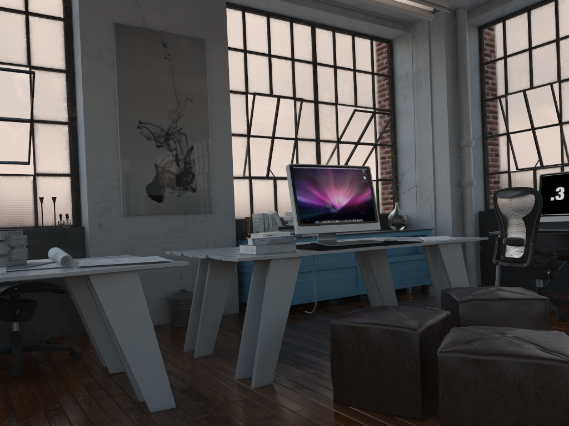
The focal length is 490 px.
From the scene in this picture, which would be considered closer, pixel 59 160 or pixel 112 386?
pixel 112 386

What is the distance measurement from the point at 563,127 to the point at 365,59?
2.41 m

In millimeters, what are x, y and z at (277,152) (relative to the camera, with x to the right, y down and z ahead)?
(-78, -829, 5516)

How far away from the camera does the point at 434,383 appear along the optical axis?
2177 mm

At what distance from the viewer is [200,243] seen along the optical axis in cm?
459

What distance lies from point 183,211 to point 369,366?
2740mm

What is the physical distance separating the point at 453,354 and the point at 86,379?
6.99ft

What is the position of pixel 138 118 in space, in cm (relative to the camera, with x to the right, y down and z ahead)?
(-127, -94, 427)

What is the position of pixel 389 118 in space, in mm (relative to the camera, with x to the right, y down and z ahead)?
(1284, -1322, 6005)

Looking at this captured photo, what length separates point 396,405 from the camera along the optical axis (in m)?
2.14

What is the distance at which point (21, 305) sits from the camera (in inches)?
123

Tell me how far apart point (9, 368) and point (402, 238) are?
298 centimetres

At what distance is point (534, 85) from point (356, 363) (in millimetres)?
4669

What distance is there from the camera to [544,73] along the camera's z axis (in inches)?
213

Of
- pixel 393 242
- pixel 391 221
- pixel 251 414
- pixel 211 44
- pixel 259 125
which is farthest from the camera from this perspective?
pixel 391 221

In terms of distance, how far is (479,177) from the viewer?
602 cm

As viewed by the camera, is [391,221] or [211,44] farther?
[391,221]

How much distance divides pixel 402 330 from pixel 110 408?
1444mm

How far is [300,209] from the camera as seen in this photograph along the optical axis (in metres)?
3.24

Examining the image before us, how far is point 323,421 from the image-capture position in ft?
6.96

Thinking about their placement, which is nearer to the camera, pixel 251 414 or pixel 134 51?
pixel 251 414

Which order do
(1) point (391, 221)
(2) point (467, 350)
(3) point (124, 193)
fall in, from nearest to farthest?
(2) point (467, 350), (3) point (124, 193), (1) point (391, 221)

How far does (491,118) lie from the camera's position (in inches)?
236
